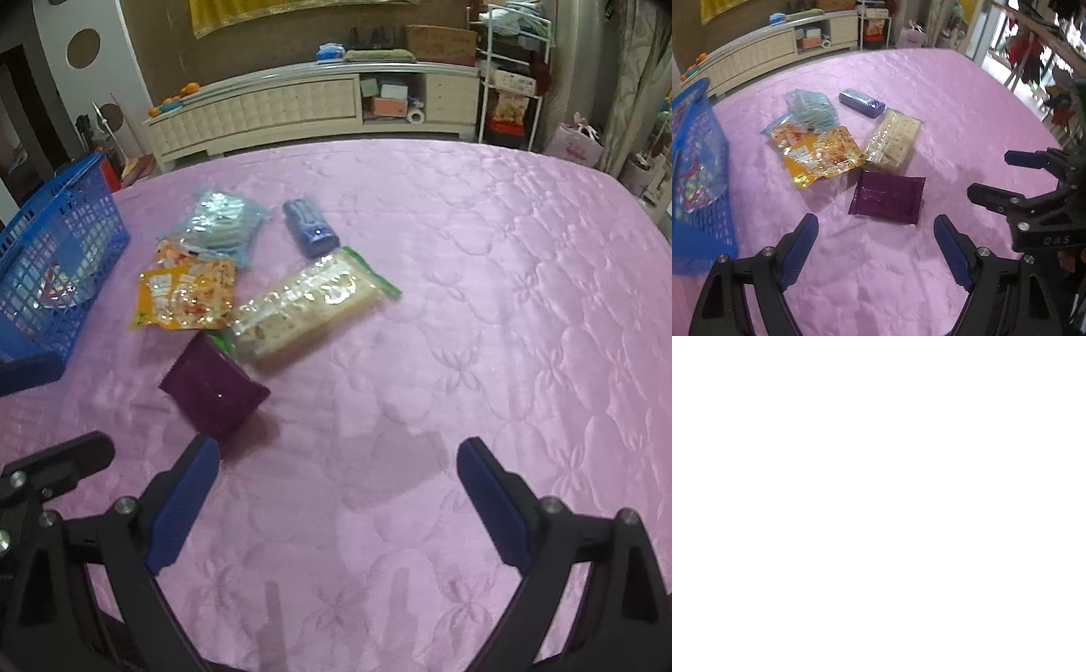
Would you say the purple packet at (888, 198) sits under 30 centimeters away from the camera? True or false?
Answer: true
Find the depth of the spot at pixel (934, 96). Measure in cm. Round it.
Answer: It's about 32 centimeters away.
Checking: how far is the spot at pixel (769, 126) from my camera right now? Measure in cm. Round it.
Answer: The depth is 22 centimeters.
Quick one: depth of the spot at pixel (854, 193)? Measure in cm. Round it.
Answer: Around 19 centimeters.
